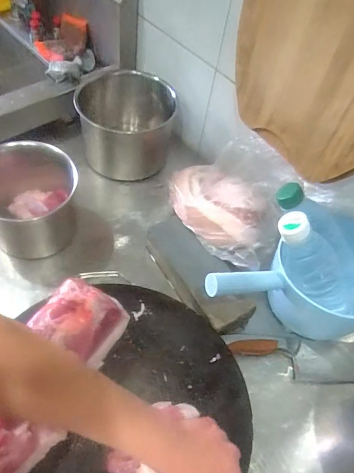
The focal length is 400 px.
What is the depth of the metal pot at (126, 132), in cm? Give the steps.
Endpoints: (126, 69), (126, 182)
Real size ~ 20.6 cm
Size in pixels = 182 - 69 = 113 px
Depth = focal length * real size / size in pixels = 400 * 20.6 / 113 = 72.9 cm
